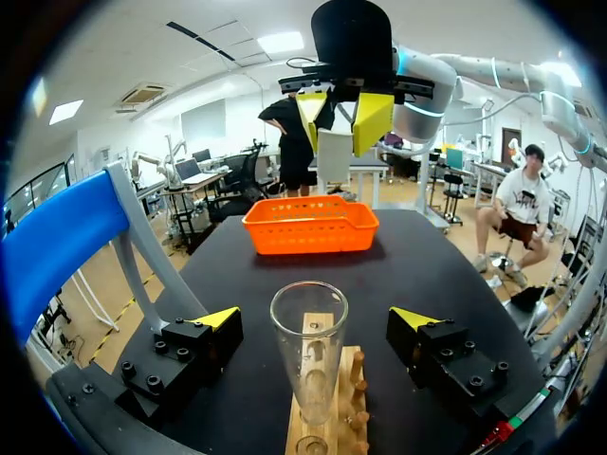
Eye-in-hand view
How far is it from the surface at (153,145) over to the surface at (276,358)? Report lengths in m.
Approx. 5.98 m.
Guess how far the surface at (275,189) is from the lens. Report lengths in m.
Approx. 1.94 m.
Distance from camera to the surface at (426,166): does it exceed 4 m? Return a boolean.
False
